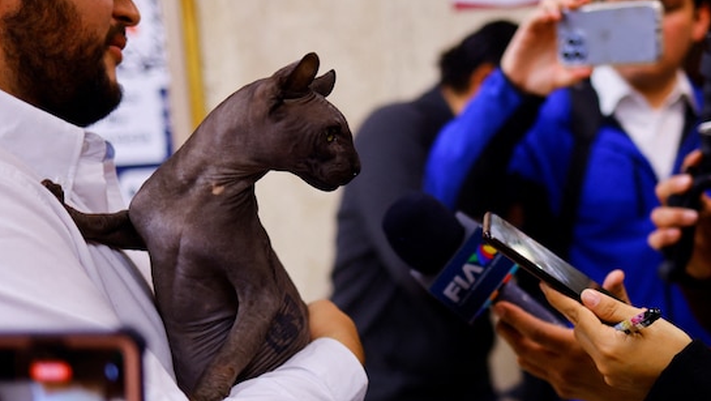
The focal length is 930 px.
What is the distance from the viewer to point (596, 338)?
3.30 feet

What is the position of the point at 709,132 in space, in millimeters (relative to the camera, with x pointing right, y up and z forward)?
(606, 117, 1572)

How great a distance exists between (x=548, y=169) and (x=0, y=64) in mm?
1299

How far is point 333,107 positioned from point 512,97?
0.76 meters

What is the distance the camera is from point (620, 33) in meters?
1.62

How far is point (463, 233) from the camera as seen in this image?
1.17 meters

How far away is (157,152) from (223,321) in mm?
541

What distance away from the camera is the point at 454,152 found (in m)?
1.46

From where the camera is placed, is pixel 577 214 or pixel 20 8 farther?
pixel 577 214

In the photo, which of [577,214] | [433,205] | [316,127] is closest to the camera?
[316,127]

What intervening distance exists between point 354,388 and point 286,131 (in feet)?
0.88

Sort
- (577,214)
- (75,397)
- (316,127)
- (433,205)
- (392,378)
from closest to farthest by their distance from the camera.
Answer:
(75,397) → (316,127) → (433,205) → (392,378) → (577,214)

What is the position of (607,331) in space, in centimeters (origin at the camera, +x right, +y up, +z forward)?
(27, -14, 100)

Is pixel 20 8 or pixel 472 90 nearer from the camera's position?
pixel 20 8

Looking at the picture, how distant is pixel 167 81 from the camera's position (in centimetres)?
152

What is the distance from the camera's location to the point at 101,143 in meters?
0.97

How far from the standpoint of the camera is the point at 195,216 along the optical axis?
83 cm

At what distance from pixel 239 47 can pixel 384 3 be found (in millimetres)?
522

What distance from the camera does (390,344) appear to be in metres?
1.45

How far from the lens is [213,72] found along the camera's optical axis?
1.28 m

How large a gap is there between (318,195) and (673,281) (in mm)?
829

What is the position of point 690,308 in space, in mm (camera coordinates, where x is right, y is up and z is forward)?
(599, -193, 1634)

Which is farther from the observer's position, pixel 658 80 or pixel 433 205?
pixel 658 80
